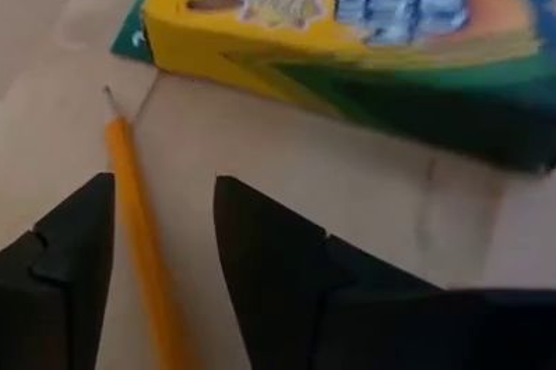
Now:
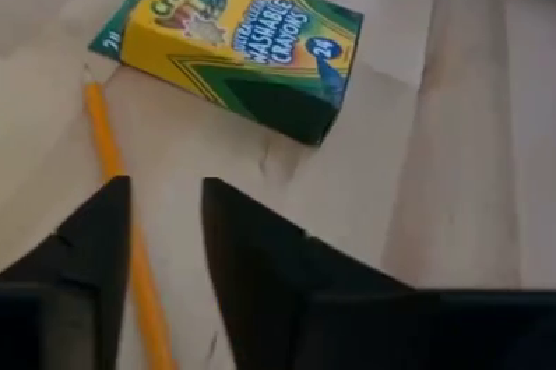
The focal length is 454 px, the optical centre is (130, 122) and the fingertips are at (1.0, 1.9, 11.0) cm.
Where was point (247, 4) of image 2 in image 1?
out of view
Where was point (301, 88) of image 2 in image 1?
[486, 90]
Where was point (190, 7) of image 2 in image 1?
out of view
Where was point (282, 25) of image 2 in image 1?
out of view
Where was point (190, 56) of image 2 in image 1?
[261, 52]
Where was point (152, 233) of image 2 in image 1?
out of view
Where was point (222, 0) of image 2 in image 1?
out of view
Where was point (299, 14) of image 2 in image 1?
out of view
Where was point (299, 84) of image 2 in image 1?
[484, 81]
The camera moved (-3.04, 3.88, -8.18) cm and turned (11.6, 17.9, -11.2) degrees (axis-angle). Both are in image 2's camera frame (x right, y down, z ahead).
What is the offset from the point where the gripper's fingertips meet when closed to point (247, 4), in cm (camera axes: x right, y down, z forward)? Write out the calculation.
Same point in image 1: out of view, so can't triangulate
Estimated depth ~ 21.9 cm
Right of the camera = (x - centre x) * depth / focal length = (247 - 130) * 21.9 / 454 = 5.6 cm
Down from the camera = (y - centre y) * depth / focal length = (4 - 122) * 21.9 / 454 = -5.7 cm
Offset = (right, down, depth) - fingertips = (5.6, -5.7, 21.9) - (1.0, 1.9, 11.0) = (4.6, -7.6, 10.9) cm
Between the fingers? no
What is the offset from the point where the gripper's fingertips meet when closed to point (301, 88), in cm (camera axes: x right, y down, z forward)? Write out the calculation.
Same point in image 1: (486, 90)
Lens distortion: small
Without the rotation = (486, 90) rotated by (-11.6, -17.9, 11.2) degrees = (293, 228)
Disparity in y = 228 - 88 = 140 px
Pixels from centre = 228 - 122 = 106 px
Depth = (focal length * move down - pixels from centre * move ahead) / disparity = (454 * 3.88 - 106 * (-8.18)) / 140 = (1761.52 - (-867.08)) / 140 = 2628.6 / 140 = 18.8 cm
Right of the camera = (x - centre x) * depth / focal length = (301 - 130) * 18.8 / 454 = 7.1 cm
Down from the camera = (y - centre y) * depth / focal length = (88 - 122) * 18.8 / 454 = -1.4 cm
Offset = (right, down, depth) - fingertips = (7.1, -1.4, 18.8) - (1.0, 1.9, 11.0) = (6.1, -3.3, 7.8) cm
Between the fingers? no
